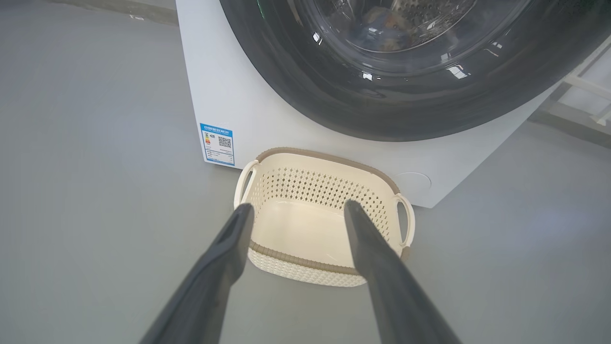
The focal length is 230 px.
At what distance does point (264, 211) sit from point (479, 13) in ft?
1.489

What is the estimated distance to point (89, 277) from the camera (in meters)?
0.307

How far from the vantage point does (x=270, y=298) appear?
0.355 meters

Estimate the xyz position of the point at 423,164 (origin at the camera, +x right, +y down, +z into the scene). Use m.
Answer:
(0.229, -0.004, 0.458)

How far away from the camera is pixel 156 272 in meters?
0.337

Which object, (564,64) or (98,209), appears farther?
(98,209)

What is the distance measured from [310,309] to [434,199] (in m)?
0.359

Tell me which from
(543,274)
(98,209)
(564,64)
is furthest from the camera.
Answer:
(543,274)

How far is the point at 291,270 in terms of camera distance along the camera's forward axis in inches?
13.53

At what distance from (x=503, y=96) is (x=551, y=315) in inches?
19.51

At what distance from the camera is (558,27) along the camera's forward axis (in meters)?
0.252

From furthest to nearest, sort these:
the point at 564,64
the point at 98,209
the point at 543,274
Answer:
the point at 543,274 → the point at 98,209 → the point at 564,64

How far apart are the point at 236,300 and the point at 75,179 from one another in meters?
0.346

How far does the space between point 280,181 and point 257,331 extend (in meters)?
0.248

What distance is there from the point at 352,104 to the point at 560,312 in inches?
24.87

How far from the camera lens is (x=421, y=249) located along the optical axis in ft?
1.596

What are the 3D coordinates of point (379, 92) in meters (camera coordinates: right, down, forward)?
(0.106, -0.105, 0.335)

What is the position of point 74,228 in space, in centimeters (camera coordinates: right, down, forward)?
(-34.9, 9.4, 34.0)

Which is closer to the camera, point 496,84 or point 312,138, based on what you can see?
point 496,84

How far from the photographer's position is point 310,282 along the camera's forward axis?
14.98 inches

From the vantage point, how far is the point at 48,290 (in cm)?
28.3

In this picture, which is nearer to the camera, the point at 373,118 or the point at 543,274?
the point at 373,118

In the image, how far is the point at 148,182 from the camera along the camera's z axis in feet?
1.403
